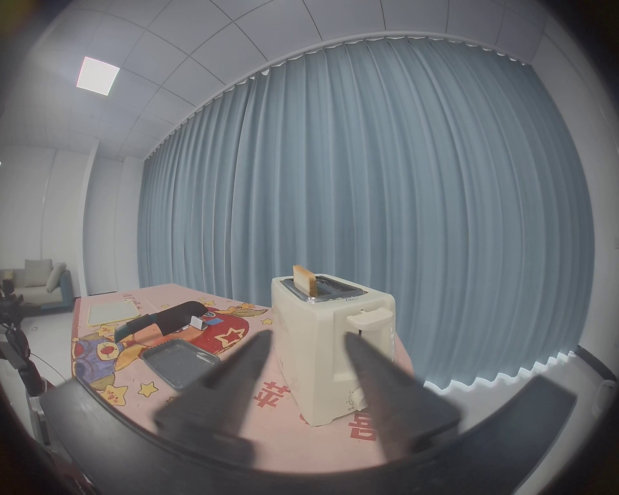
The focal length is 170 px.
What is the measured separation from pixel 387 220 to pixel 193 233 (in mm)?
1773

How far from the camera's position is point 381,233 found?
902 millimetres

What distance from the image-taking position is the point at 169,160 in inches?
74.57

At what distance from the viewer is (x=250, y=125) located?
1246 millimetres

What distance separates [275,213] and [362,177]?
612 millimetres

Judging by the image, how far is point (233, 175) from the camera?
1287 millimetres

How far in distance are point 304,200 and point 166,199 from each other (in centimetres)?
214.3

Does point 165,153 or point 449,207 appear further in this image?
point 165,153

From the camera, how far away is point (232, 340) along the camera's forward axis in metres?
0.347

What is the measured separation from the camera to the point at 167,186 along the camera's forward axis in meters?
1.844

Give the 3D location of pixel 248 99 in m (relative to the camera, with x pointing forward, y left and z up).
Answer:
(1.299, 0.622, 1.505)

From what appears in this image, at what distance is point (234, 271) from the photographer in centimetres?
124.4

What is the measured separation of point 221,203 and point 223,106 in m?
1.267

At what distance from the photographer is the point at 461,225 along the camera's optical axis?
0.722 meters

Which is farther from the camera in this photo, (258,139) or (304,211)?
(258,139)

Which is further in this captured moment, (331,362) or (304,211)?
(304,211)

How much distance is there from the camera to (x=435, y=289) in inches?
30.50

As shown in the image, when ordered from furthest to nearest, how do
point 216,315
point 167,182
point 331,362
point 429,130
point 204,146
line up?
point 167,182, point 204,146, point 429,130, point 216,315, point 331,362

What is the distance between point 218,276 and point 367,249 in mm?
1240

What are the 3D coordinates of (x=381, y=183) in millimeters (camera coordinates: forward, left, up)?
(907, -429, 379)

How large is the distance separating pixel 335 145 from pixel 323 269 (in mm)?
799

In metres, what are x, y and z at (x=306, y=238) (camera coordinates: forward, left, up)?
(1.038, 0.019, 0.055)

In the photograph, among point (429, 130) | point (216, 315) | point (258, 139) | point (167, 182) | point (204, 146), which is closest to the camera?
point (216, 315)
